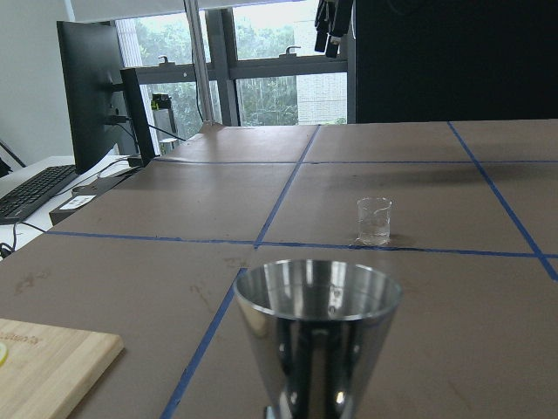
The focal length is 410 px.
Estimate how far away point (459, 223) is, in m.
0.650
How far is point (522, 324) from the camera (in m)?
0.434
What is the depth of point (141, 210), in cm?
79.4
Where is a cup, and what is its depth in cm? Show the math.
Position in the image: (369, 231)
Endpoints: (358, 221), (389, 221)
Size in pixels = 389 - 358 = 31 px
True size ~ 4.5 cm
Distance from the camera = focal length * true size / size in pixels = 410 * 4.5 / 31 = 59.5 cm
